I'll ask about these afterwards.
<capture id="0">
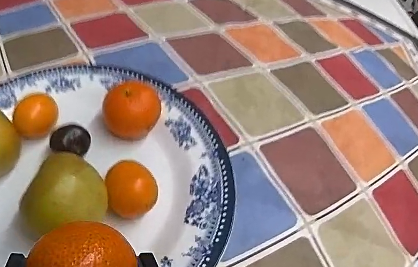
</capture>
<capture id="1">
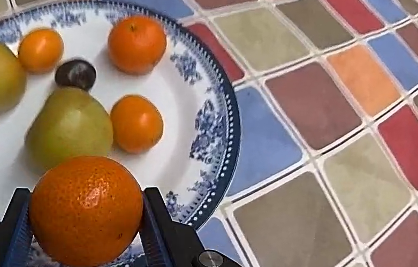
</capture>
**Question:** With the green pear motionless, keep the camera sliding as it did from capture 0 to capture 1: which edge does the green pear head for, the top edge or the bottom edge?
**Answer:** the top edge

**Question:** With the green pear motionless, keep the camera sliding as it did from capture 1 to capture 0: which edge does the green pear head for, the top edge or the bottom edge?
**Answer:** the bottom edge

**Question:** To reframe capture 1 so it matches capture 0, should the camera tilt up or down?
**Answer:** up

